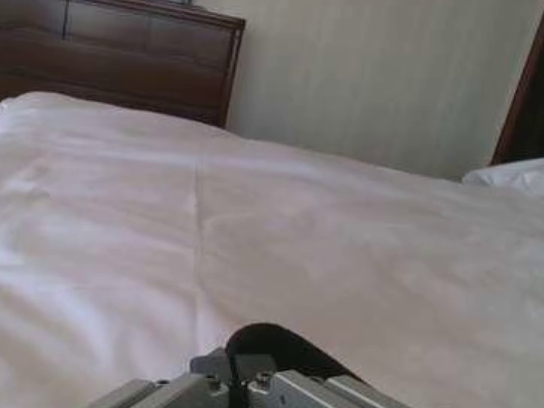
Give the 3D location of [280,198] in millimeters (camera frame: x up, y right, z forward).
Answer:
(6, 9, 745)

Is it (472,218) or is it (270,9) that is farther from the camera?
(270,9)

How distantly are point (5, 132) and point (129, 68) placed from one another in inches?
70.44

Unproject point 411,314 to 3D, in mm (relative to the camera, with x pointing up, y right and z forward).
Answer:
(-92, 115, 508)

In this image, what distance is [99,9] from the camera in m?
2.459

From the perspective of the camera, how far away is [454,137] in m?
3.440

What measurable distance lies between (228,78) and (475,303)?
221.1 cm

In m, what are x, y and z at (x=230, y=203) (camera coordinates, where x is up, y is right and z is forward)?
(0.000, -0.049, 0.675)

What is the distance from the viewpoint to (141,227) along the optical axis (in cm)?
54.0

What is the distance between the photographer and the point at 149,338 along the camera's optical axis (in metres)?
0.365

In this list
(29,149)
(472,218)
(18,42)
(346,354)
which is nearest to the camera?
(346,354)

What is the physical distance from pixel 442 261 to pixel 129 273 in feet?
1.204

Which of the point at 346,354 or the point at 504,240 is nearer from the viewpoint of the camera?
the point at 346,354

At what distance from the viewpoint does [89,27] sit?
2471 millimetres

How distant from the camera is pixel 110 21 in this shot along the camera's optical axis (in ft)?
8.136

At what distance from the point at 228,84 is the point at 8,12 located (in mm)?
985

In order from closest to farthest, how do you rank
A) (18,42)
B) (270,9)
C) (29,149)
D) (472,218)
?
1. (29,149)
2. (472,218)
3. (18,42)
4. (270,9)

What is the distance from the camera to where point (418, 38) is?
3.242m

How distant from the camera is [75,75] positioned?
2.511m

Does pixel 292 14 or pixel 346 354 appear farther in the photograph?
pixel 292 14

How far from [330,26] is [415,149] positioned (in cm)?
83.4

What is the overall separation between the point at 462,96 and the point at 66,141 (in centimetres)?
291.5

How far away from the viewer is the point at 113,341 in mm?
355
